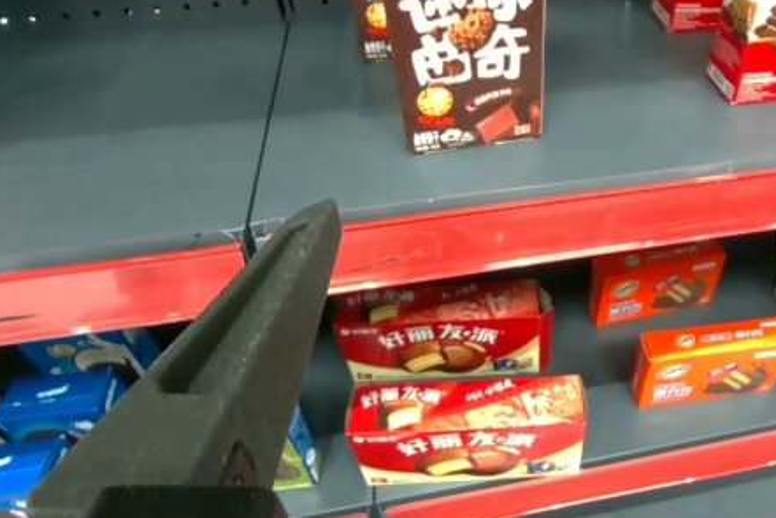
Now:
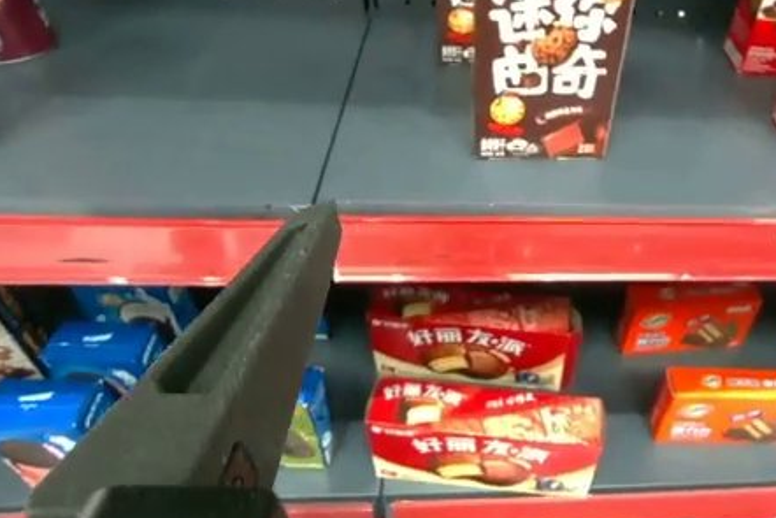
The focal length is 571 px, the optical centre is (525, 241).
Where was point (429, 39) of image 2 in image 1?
[351, 37]
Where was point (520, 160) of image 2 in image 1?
[456, 150]
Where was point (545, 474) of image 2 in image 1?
[534, 458]
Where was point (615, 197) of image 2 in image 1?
[556, 175]
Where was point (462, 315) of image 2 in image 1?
[431, 312]
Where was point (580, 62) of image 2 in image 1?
[501, 43]
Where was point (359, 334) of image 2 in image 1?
[329, 347]
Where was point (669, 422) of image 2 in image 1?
[650, 386]
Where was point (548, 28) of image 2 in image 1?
[462, 12]
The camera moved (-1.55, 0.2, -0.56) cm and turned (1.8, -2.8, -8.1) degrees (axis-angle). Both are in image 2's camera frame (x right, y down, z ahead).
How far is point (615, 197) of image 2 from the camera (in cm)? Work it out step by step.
Match in image 1: (556, 175)
Lens distortion: small
Without the rotation = (556, 175) rotated by (-1.8, 2.8, 8.1) degrees = (592, 200)
Parallax in x = 592 − 615 = -23 px
Pixels from centre = 592 − 525 = 67 px
Depth = (focal length × move right − pixels from centre × move ahead) ÷ parallax = (571 × (-1.55) − 67 × (-0.56)) ÷ (-23) = (-885.05 − (-37.52)) ÷ (-23) = -847.53 ÷ (-23) = 36.8 cm
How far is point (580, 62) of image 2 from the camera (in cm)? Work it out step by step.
Match in image 1: (501, 43)
Lens distortion: small
Without the rotation = (501, 43) rotated by (-1.8, 2.8, 8.1) degrees = (556, 63)
Parallax in x = 556 − 580 = -24 px
Pixels from centre = 556 − 525 = 31 px
Depth = (focal length × move right − pixels from centre × move ahead) ÷ parallax = (571 × (-1.55) − 31 × (-0.56)) ÷ (-24) = (-885.05 − (-17.36)) ÷ (-24) = -867.69 ÷ (-24) = 36.2 cm
